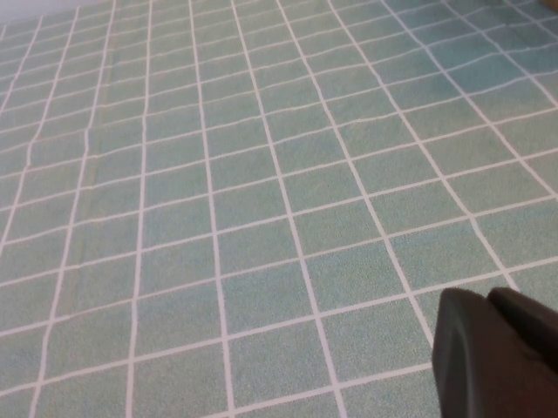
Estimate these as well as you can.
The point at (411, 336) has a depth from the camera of 0.246 metres.
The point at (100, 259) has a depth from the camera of 0.326 metres.
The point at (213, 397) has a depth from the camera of 0.243 metres.
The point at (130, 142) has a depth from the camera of 0.419 metres.
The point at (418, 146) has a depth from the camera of 0.347 metres.
